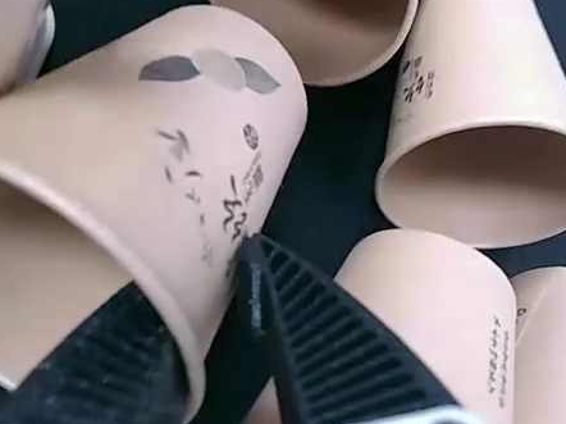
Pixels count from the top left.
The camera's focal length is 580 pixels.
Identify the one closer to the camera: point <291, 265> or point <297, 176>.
Of the two, point <291, 265> and point <297, 176>, the one nearest the camera is point <291, 265>.
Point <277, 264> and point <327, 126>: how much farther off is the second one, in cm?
The range offset of point <327, 126> beyond point <277, 264> is 11 cm.
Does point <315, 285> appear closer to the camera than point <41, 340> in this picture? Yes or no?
Yes
